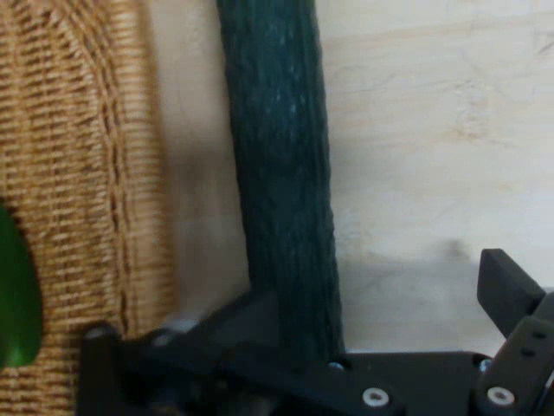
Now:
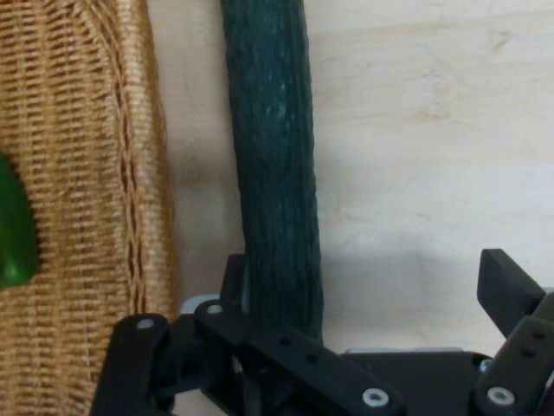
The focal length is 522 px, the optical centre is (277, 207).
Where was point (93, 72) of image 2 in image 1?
[75, 92]
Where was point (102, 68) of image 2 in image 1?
[86, 88]
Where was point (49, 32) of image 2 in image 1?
[23, 45]
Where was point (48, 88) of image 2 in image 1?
[23, 111]
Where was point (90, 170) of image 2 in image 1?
[74, 205]
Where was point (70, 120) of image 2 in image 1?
[49, 148]
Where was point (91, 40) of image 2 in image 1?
[72, 54]
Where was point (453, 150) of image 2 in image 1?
[493, 173]
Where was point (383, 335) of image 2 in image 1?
hidden
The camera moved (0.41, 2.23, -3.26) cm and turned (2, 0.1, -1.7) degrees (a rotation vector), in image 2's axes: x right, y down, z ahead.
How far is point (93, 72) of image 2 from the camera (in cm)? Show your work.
In image 1: (75, 92)
Lens distortion: small
Corrected for the turn = (75, 92) rotated by (-2, -0.1, 1.7) degrees = (79, 105)
Shift in y = 105 - 72 = 33 px
Pixels from centre = 105 - 207 = -102 px
Depth = (focal length · move down - pixels from centre · move ahead) / shift = (522 · 2.23 - (-102) · (-3.26)) / 33 = (1164.06 - 332.52) / 33 = 831.54 / 33 = 25.2 cm
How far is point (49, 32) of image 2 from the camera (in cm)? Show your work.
In image 1: (23, 45)
Lens distortion: small
Corrected for the turn = (23, 45) rotated by (-2, -0.1, 1.7) degrees = (29, 57)
Shift in y = 57 - 32 = 25 px
Pixels from centre = 57 - 207 = -150 px
Depth = (focal length · move down - pixels from centre · move ahead) / shift = (522 · 2.23 - (-150) · (-3.26)) / 25 = (1164.06 - 489) / 25 = 675.06 / 25 = 27.0 cm
